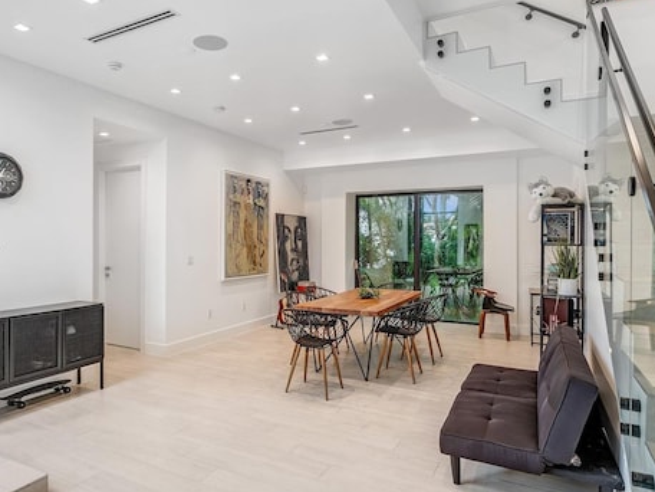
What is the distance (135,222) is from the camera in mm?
5932

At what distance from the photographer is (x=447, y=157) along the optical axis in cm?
751

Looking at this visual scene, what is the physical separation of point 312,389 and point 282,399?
42 centimetres

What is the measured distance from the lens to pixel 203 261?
6392 mm

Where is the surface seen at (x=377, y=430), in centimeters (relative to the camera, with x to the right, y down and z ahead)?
(37, 142, 360)

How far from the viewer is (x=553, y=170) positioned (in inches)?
301

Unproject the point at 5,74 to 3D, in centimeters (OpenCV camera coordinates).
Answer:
(-288, -154, 380)

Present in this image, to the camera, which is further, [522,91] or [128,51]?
[522,91]

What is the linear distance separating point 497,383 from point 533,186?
3.41 metres

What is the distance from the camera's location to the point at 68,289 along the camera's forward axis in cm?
438

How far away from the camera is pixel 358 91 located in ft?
16.7

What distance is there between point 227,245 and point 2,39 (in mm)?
3890

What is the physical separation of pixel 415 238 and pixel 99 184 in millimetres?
5560

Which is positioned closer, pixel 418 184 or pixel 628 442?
pixel 628 442

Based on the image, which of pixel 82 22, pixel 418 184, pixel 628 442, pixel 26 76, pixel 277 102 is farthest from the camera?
pixel 418 184

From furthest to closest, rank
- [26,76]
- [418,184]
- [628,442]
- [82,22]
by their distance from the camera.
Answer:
[418,184] → [26,76] → [82,22] → [628,442]

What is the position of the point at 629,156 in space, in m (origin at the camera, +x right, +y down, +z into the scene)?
(1.41, -0.42, 2.36)

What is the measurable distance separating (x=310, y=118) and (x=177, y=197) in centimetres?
207

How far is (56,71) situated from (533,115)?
4.60 m

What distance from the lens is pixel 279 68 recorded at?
171 inches

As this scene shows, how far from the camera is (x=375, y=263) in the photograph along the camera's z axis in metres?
9.18

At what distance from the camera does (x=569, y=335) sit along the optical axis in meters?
3.66

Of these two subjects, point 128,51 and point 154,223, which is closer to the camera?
point 128,51
